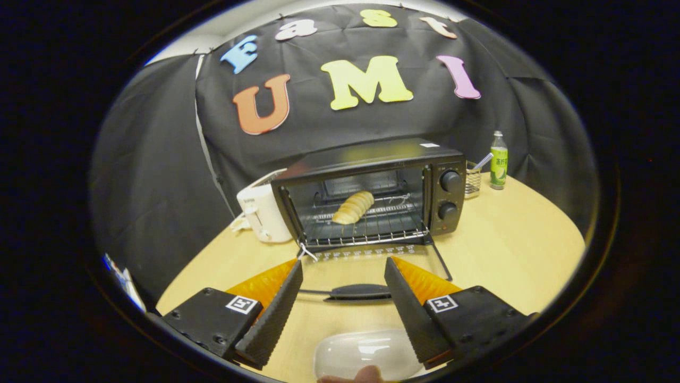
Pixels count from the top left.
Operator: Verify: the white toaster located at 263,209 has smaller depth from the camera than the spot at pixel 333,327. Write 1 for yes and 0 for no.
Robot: 0
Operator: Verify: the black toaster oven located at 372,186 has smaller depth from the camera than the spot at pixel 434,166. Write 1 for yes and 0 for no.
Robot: 0
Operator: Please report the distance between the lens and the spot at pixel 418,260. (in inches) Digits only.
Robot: 10.1
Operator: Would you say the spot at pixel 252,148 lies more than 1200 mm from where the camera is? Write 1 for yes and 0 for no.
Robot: 0
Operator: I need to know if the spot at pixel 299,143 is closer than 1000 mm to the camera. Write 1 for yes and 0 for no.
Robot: 1
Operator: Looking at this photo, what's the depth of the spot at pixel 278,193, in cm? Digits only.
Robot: 27.9
